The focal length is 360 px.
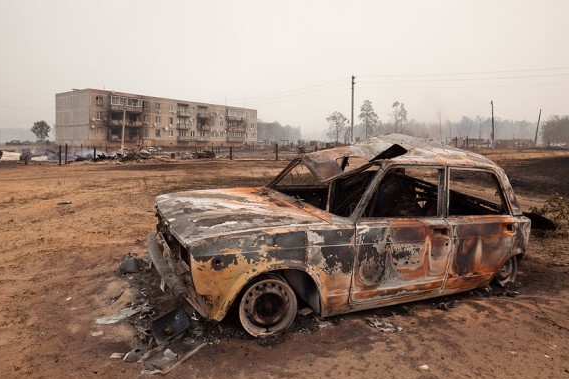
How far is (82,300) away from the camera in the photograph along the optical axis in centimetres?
393

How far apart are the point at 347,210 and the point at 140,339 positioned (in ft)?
9.26

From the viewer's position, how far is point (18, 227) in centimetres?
685

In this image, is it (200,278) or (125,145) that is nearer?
(200,278)

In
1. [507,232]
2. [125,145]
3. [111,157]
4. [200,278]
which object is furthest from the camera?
[125,145]

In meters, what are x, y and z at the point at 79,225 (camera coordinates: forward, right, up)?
(7.09, -4.14, -0.72)

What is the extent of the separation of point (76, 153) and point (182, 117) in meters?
39.3

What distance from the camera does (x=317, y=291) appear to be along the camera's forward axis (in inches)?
130

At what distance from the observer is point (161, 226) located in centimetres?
395

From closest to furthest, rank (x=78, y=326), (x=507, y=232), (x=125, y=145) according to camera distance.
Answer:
(x=78, y=326) → (x=507, y=232) → (x=125, y=145)

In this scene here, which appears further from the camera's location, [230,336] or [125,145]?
[125,145]

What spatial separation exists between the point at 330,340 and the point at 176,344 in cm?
133

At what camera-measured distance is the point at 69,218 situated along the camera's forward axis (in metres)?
7.62

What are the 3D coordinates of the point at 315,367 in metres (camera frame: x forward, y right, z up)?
(2.83, 0.24, -1.39)

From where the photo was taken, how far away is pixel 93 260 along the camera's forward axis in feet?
17.0

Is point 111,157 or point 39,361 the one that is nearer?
point 39,361

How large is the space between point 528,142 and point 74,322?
315 feet

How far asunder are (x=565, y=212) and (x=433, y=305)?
585cm

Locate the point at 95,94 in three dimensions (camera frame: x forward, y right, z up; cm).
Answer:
(5427, -2943, 1479)

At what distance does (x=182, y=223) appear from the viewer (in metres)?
3.27

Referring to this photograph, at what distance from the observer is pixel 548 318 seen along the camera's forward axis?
377 centimetres

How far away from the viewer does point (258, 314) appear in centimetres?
319

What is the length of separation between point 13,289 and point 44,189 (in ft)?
29.4
